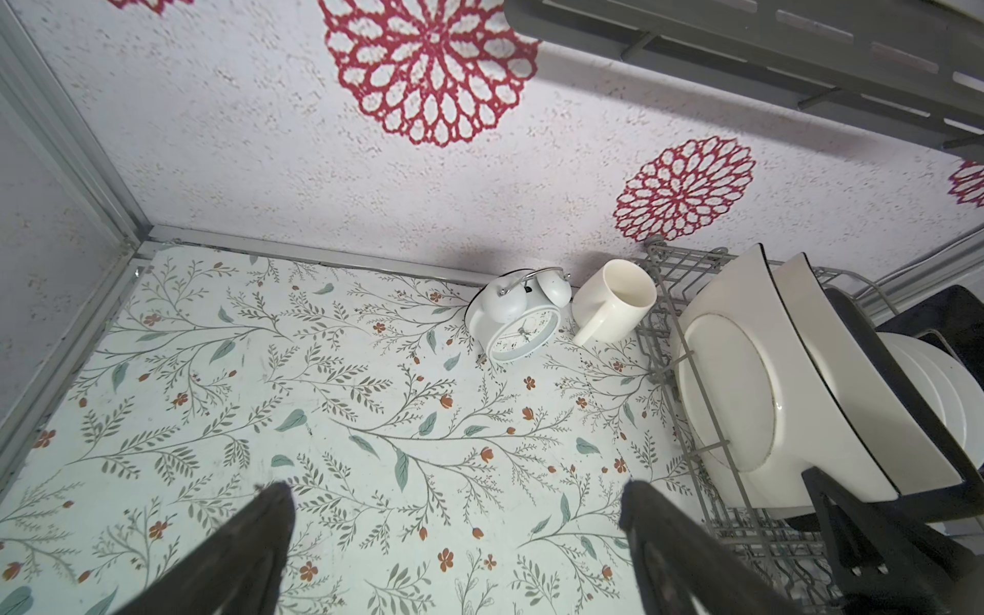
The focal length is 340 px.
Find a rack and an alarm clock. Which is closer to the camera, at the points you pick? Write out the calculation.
Rack: at (681, 263), depth ≈ 53.4 cm
Alarm clock: at (514, 310), depth ≈ 34.7 cm
Depths: 34.7 < 53.4
Closer: alarm clock
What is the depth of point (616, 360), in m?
0.493
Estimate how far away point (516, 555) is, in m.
0.346
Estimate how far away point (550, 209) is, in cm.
46.0
